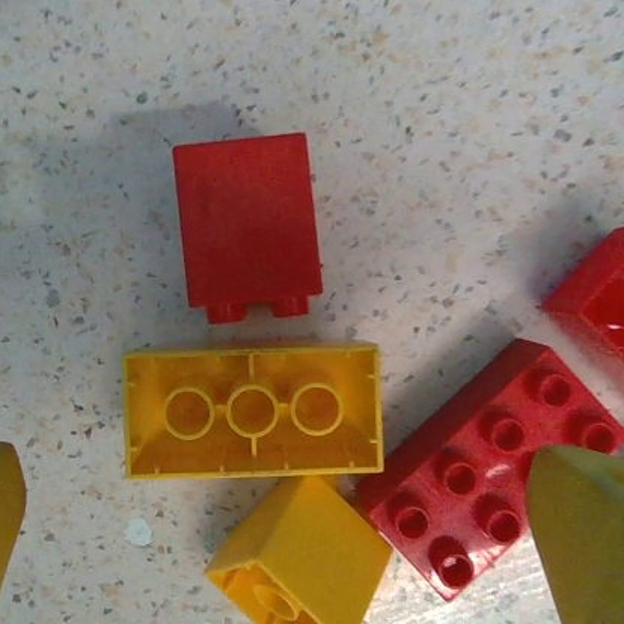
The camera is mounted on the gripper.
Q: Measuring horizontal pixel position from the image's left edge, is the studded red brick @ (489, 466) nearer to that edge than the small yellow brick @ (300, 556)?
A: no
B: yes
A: A
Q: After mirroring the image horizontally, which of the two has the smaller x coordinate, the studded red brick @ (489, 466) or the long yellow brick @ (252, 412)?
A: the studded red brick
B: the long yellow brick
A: A
